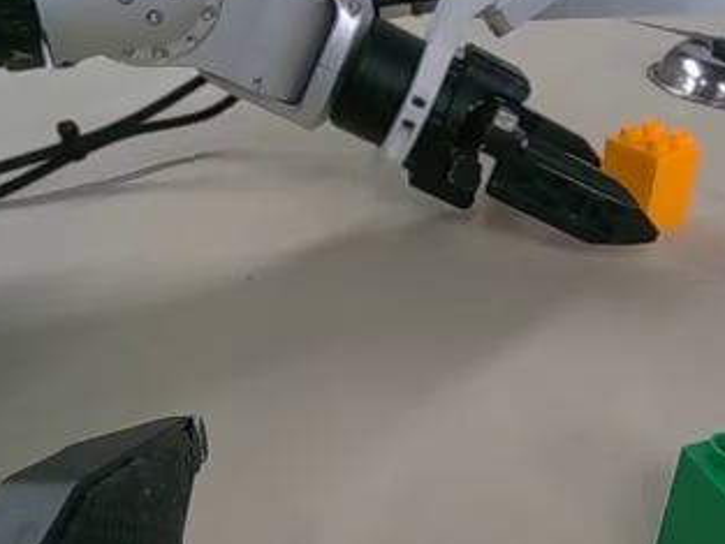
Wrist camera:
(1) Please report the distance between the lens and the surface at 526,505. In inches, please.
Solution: About 9.6 inches.
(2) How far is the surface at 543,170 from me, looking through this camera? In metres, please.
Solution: That's 0.373 metres.
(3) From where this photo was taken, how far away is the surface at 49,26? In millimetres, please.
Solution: About 324 millimetres.
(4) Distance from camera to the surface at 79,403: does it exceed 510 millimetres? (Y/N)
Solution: N
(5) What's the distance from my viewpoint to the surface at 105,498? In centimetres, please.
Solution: 8.0 centimetres.
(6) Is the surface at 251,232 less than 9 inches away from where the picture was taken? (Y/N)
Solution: N
